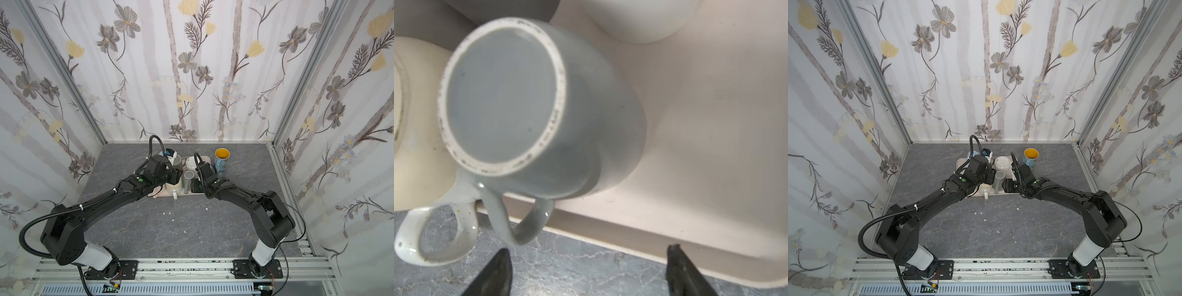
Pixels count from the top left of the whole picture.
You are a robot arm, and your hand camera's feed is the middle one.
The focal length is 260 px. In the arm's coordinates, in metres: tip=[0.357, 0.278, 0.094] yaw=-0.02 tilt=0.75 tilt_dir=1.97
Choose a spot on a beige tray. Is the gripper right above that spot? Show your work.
Beige tray: pixel (729, 213)
Going straight down, the gripper lands at: (628, 224)
Error right in the image ≈ 0.059 m
Error up in the image ≈ 0.009 m
Image right, in the arm's axes = (cos(yaw), sin(yaw)) = (cos(-0.02), sin(-0.02)) = (1.000, -0.020)
Image up, in the arm's axes = (-sin(yaw), cos(yaw)) = (0.020, 1.000)
Move = error right · image right + error up · image up = 0.059 · (1.000, -0.020) + 0.009 · (0.020, 1.000) = (0.059, 0.008) m
Target = tip + move = (0.357, 0.278) + (0.059, 0.008) = (0.416, 0.286) m
Length of the move = √(0.059² + 0.008²) = 0.060 m
Lined up (within 0.02 m)? 0.060 ≥ 0.02, so no
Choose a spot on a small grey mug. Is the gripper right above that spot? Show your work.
Small grey mug: pixel (505, 95)
Going straight down, the gripper lands at: (628, 224)
Error right in the image ≈ -0.020 m
Error up in the image ≈ 0.056 m
Image right, in the arm's axes = (cos(yaw), sin(yaw)) = (cos(-0.02), sin(-0.02)) = (1.000, -0.020)
Image up, in the arm's axes = (-sin(yaw), cos(yaw)) = (0.020, 1.000)
Move = error right · image right + error up · image up = -0.020 · (1.000, -0.020) + 0.056 · (0.020, 1.000) = (-0.019, 0.056) m
Target = tip + move = (0.357, 0.278) + (-0.019, 0.056) = (0.338, 0.334) m
Length of the move = √((-0.019)² + 0.056²) = 0.059 m
Lined up (within 0.02 m)? 0.059 ≥ 0.02, so no
